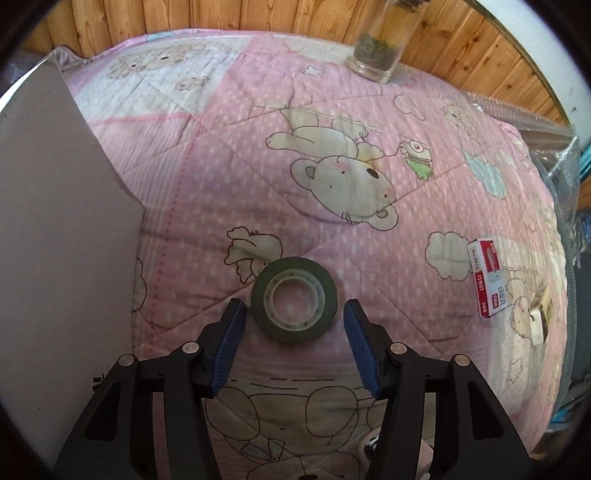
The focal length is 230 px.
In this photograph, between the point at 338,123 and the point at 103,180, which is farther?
the point at 338,123

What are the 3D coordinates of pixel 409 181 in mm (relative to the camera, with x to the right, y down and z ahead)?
(102, -55, 174)

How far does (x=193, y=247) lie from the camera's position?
12.7 centimetres

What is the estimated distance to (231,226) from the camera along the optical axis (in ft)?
0.445

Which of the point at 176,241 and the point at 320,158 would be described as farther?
the point at 320,158

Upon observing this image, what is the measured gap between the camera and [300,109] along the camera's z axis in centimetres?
18.2

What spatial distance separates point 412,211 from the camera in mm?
163

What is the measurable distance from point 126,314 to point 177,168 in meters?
0.104

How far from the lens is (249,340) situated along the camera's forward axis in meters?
0.116

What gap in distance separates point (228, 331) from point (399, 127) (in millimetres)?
240

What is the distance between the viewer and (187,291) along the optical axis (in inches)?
4.67

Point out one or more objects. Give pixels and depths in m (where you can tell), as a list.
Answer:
- small white tag [537,325]
- dark green tape roll [294,299]: 0.127 m
- glass jar [380,48]

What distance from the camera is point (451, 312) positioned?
0.140 meters

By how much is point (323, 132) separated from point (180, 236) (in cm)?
13.9

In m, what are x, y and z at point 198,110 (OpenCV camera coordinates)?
(-0.084, -0.120, 0.165)

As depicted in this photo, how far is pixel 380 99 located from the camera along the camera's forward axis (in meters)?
0.215

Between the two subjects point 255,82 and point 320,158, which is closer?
point 320,158

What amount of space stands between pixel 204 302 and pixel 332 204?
0.339 feet
